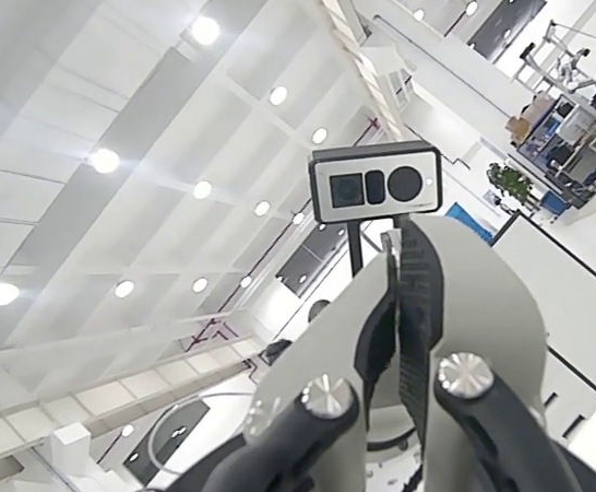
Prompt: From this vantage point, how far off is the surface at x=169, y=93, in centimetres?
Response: 504.1 cm

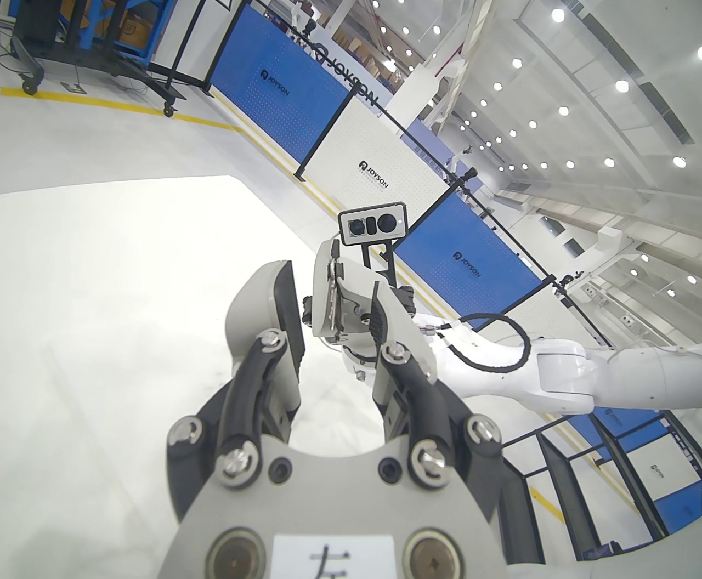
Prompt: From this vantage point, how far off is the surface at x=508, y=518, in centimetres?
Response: 150.5 cm

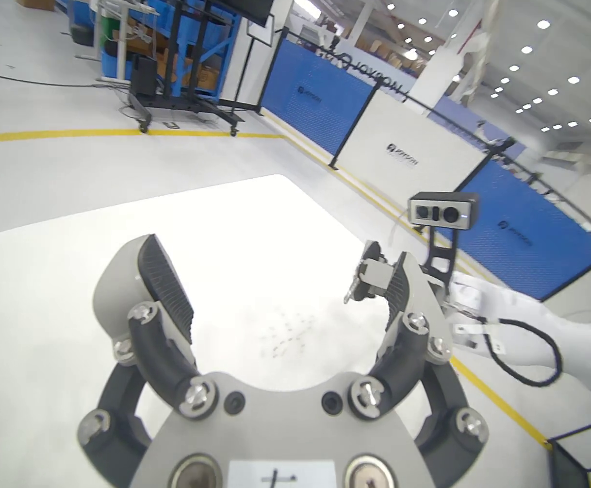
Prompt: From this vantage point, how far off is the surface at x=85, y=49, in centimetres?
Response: 246.3 cm

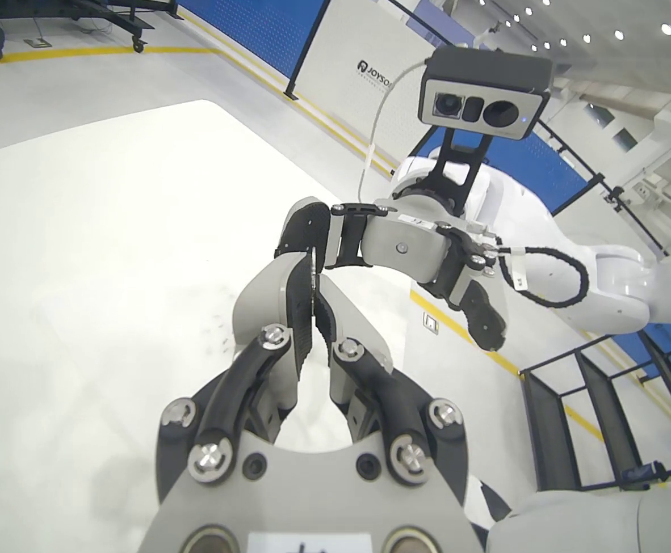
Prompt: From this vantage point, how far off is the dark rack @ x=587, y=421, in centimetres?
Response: 216.3 cm

